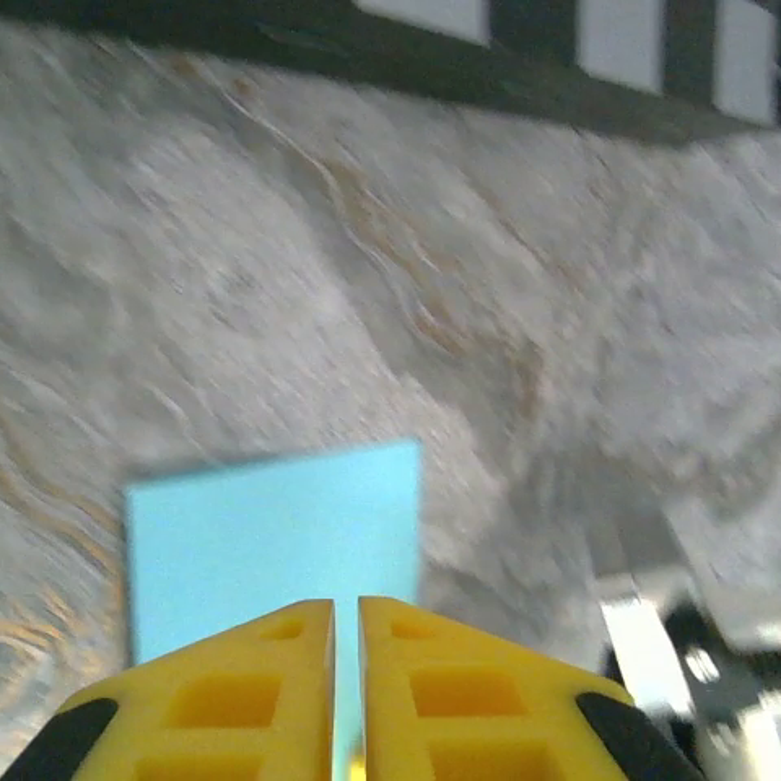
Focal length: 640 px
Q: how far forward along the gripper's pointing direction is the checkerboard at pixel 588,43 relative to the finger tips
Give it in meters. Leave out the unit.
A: 0.134
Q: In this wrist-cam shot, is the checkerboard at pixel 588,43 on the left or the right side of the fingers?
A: right
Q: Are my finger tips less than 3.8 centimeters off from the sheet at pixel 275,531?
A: no
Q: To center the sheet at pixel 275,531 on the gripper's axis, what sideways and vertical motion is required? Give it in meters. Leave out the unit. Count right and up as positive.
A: (-0.019, -0.043)
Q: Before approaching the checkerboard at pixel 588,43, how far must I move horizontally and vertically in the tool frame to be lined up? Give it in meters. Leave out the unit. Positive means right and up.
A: (0.068, 0.083)
